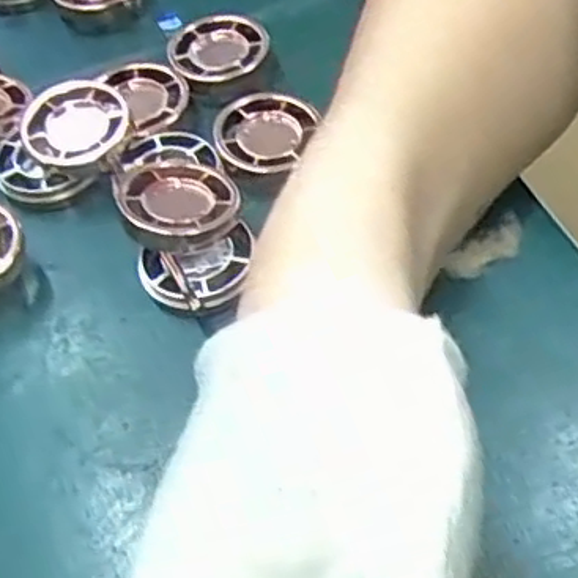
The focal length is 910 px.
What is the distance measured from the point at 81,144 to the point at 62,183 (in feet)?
0.050

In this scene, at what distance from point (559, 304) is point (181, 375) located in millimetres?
121

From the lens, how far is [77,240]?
318 millimetres

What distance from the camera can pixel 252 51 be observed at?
0.355 m

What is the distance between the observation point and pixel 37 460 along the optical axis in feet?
0.884

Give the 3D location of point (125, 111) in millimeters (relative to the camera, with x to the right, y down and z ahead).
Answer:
(-59, -64, 332)

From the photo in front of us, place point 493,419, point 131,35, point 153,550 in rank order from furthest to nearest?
point 131,35
point 493,419
point 153,550

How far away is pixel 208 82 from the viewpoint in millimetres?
352

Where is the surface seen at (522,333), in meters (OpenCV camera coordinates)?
(0.073, 0.014, 0.279)

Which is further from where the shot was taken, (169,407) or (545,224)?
(545,224)

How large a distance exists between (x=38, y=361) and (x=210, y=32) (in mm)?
152

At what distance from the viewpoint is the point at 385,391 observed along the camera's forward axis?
0.179 meters

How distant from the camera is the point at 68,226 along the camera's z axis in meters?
0.321

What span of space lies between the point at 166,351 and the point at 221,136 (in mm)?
86

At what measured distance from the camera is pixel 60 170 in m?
0.321

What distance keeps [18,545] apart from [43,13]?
24.3 cm

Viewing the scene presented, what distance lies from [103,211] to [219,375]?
0.489 ft

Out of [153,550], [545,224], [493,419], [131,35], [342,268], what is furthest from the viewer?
[131,35]

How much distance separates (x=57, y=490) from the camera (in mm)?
261

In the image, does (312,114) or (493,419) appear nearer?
(493,419)

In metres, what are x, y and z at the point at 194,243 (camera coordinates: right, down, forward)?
(-0.030, -0.014, 0.287)

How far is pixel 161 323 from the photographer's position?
29.1 centimetres

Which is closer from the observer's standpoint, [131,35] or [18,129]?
[18,129]
